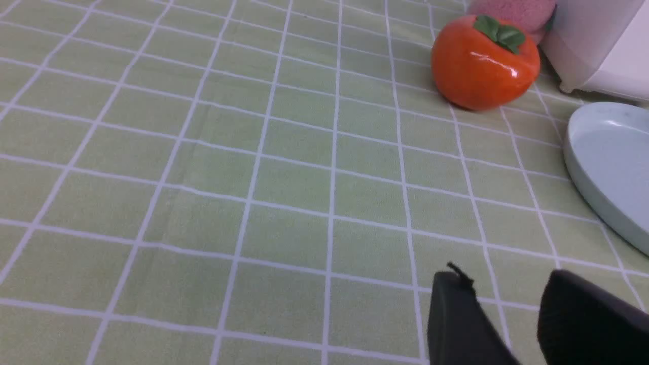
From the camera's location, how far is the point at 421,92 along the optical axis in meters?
0.37

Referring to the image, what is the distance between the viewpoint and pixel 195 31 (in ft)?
1.15

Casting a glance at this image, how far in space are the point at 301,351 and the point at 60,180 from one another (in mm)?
144

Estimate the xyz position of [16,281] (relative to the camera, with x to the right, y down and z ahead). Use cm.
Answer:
(-12.6, 3.8, 18.6)

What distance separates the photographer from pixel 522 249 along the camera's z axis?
0.28m

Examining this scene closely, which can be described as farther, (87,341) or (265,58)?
(265,58)

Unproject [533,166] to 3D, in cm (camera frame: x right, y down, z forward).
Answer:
(15.2, -1.6, 34.1)

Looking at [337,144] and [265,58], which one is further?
[265,58]

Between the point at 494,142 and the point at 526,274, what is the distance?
12.2cm

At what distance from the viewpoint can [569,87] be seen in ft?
1.36

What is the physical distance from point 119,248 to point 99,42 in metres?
0.17

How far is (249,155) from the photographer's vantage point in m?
0.27

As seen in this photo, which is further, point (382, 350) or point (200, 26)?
point (200, 26)

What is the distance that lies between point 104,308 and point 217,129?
128 mm

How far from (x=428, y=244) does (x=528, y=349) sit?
7.1 centimetres

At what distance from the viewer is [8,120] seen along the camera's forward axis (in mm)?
243

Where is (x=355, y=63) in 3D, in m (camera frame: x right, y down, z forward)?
(0.023, -0.104, 0.380)

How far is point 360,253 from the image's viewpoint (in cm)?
24.2

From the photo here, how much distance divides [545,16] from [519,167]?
15.7 centimetres

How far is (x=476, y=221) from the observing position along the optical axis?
0.930ft

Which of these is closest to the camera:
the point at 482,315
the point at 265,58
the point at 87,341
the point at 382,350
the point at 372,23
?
the point at 482,315

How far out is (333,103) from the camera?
0.33 m

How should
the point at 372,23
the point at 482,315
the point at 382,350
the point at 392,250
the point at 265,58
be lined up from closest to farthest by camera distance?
the point at 482,315 → the point at 382,350 → the point at 392,250 → the point at 265,58 → the point at 372,23
